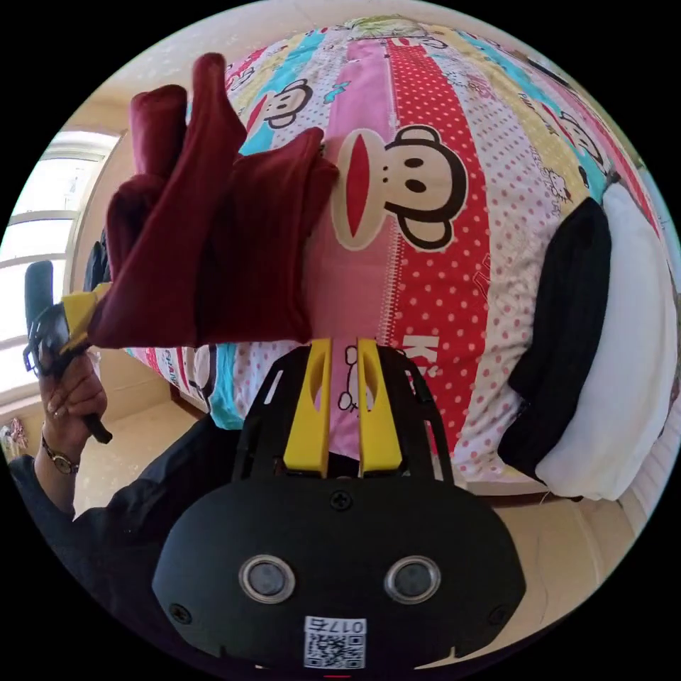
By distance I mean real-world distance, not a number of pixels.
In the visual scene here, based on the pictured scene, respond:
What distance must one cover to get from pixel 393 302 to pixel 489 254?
0.452ft

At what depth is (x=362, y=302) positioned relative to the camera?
23.0cm

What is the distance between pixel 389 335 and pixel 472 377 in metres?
0.112

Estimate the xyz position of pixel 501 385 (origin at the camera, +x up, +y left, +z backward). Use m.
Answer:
(-0.048, -0.199, -0.192)

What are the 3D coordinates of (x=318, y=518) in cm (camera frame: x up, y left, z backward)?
(-4.4, 0.5, -4.0)

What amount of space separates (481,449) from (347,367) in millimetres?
211

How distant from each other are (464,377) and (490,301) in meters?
0.094

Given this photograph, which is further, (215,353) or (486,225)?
(215,353)

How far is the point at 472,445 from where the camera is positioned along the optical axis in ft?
0.669

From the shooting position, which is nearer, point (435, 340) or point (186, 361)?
point (435, 340)

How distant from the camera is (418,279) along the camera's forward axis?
0.688 ft

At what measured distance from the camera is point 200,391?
13.17 inches

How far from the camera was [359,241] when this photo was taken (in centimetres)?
22.5

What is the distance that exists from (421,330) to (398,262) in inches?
3.30

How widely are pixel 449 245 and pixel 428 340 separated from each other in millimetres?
117

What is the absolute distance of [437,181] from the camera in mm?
183

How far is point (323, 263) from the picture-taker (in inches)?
9.48

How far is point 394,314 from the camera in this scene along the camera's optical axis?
8.68 inches

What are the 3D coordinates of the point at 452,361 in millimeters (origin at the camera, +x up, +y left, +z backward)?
(-17, -130, -206)

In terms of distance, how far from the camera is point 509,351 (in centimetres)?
18.6

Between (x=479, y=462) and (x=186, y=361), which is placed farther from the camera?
(x=186, y=361)
